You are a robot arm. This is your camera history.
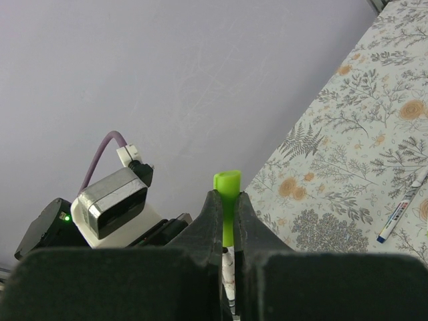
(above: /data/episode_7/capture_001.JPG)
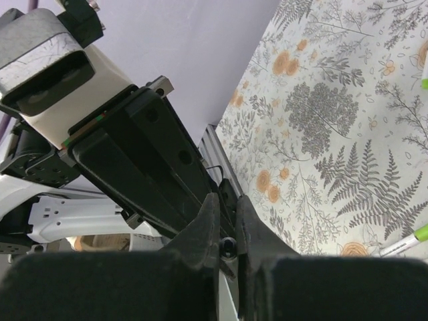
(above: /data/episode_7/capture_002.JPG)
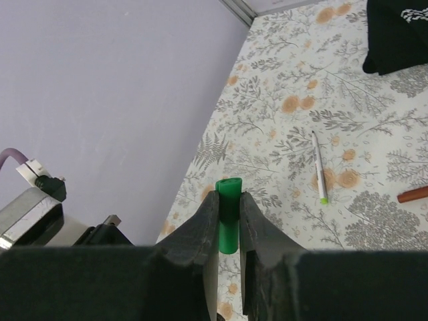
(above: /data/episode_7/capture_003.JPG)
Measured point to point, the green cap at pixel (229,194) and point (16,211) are 15.3 centimeters apart.
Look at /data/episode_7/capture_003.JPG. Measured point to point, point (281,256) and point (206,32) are 77.7 centimeters apart.
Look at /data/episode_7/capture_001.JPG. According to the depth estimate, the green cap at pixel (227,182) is 13.6 centimeters from the camera.
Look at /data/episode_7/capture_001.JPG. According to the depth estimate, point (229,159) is 73.2 centimeters from the camera.
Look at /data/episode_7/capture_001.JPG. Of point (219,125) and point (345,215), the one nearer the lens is point (345,215).
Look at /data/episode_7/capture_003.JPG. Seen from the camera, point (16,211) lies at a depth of 19.8 centimeters.
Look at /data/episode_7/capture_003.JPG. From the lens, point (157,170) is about 76.2 centimeters away.
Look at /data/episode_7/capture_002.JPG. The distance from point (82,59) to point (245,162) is 44.5 centimeters.
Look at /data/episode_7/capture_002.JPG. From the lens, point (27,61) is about 13.0 centimeters away.
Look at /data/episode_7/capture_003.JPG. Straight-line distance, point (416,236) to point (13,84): 70.4 centimeters.
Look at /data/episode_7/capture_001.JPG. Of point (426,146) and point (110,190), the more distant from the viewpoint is point (426,146).
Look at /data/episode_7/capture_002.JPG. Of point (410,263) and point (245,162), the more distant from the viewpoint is point (245,162).
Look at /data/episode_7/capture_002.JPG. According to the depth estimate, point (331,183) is 36.9 centimeters from the camera.
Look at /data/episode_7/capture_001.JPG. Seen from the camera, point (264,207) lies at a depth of 62.8 centimeters.
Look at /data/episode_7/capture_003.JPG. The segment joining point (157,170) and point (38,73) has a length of 32.8 centimeters.
